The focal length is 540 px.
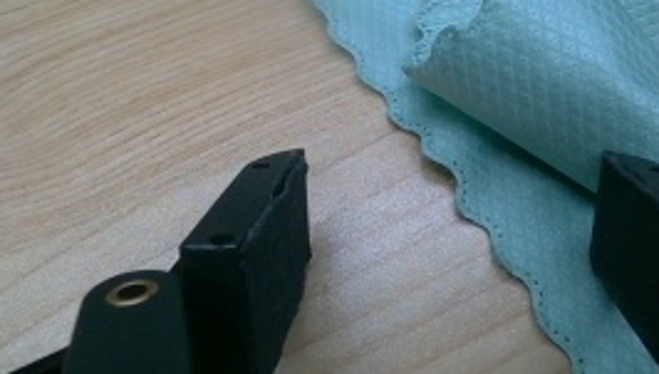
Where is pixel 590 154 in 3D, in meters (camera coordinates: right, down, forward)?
(0.045, -0.006, 0.088)

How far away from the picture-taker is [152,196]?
0.12 metres

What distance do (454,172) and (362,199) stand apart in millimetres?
21

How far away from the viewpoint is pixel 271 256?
0.256ft

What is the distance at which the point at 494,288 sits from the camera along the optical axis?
10.3cm

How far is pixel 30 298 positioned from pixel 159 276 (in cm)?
5.6

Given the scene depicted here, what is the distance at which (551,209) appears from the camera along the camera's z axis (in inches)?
4.28

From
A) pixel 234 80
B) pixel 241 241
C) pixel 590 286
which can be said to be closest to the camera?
pixel 241 241

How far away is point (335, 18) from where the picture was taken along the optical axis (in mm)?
140

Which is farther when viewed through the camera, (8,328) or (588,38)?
(8,328)

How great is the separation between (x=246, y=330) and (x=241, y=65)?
82 mm

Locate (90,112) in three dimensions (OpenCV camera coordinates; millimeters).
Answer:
(-56, -18, 134)

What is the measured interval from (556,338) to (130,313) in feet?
0.24

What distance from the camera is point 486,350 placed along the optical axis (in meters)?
0.10

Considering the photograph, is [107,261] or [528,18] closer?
[528,18]

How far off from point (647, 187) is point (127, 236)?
9.8 centimetres

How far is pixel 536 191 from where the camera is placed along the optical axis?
0.11 meters

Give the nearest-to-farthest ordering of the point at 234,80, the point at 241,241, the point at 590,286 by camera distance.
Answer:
the point at 241,241
the point at 590,286
the point at 234,80

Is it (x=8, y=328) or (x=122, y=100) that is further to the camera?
(x=122, y=100)

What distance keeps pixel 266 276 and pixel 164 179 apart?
0.06 meters

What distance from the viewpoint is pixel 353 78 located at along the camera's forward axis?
0.429 ft

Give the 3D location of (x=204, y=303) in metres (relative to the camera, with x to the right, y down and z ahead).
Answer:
(-0.015, 0.014, 0.071)

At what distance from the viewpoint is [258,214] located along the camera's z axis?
0.248 ft
